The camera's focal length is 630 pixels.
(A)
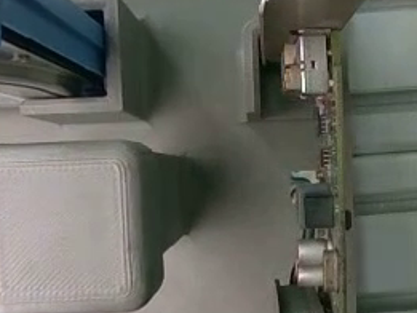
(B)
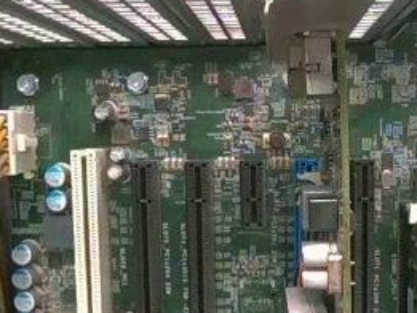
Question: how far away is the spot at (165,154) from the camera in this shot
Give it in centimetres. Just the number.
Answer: 24.4

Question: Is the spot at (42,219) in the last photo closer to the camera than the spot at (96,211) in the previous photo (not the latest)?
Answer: No

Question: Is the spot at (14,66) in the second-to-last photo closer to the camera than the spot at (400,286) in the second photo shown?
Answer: Yes

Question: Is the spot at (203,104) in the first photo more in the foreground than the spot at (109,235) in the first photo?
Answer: No

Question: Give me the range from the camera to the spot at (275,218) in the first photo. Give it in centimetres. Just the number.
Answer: 24.3

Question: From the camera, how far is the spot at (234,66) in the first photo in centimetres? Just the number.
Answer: 24.4

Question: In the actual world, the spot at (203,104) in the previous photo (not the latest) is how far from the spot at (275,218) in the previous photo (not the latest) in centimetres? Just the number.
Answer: 5.2

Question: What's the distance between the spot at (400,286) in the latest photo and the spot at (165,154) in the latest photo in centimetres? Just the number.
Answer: 10.3

